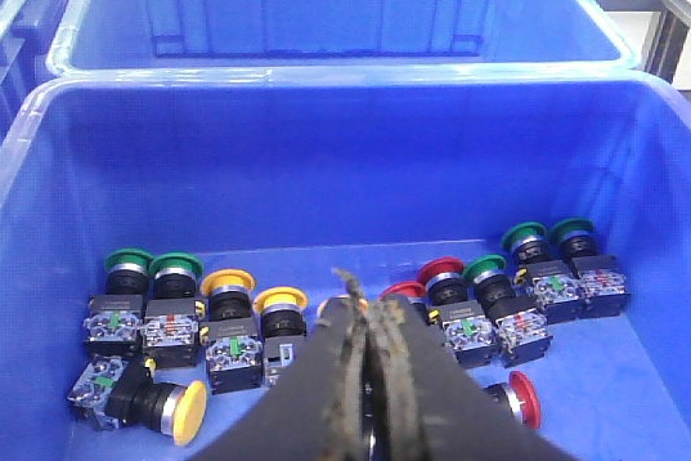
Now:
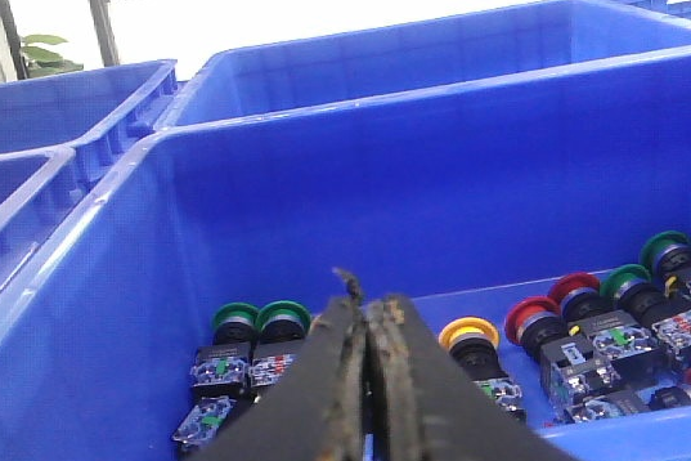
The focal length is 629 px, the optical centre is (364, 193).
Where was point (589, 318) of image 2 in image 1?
[448, 305]
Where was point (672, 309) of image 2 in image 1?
[515, 306]
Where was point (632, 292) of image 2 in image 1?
[488, 282]
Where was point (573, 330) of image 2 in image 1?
[432, 313]
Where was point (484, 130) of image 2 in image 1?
[391, 121]
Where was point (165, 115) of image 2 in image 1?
[59, 37]
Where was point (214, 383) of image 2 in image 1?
[107, 339]
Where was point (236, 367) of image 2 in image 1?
[128, 322]
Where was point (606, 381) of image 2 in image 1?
hidden
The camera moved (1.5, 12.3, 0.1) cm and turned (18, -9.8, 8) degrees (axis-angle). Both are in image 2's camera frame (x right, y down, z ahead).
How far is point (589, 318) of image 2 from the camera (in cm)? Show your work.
Match in image 1: (448, 305)
Lens distortion: small
With the camera's turn undone = (448, 305) rotated by (-18, 9.8, -8) degrees = (611, 515)
Shift in y = 515 − 318 = 197 px
Pixels from centre = 515 − 193 = 322 px
Depth = (focal length × move down − pixels from centre × move ahead) ÷ shift = (629 × 12.3 − 322 × 0.1) ÷ 197 = (7736.7 − 32.2) ÷ 197 = 7704.5 ÷ 197 = 39.1 cm
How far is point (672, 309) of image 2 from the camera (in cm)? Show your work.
Match in image 1: (515, 306)
Lens distortion: small
With the camera's turn undone = (515, 306) rotated by (-18, 9.8, -8) degrees = (693, 509)
Shift in y = 509 − 309 = 200 px
Pixels from centre = 509 − 193 = 316 px
Depth = (focal length × move down − pixels from centre × move ahead) ÷ shift = (629 × 12.3 − 316 × 0.1) ÷ 200 = (7736.7 − 31.6) ÷ 200 = 7705.1 ÷ 200 = 38.5 cm
